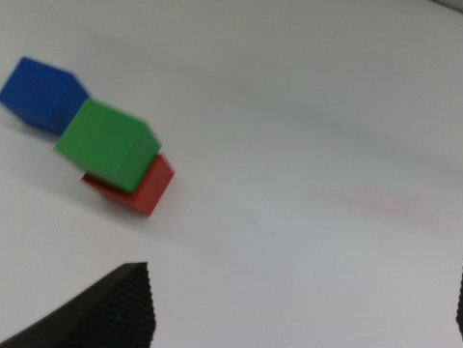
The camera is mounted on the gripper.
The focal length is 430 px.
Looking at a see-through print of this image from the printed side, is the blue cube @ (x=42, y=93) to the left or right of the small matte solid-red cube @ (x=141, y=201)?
left
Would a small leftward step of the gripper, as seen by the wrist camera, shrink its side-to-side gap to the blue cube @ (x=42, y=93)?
yes
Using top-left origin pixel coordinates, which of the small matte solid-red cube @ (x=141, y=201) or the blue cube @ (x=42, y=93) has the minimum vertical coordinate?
the blue cube
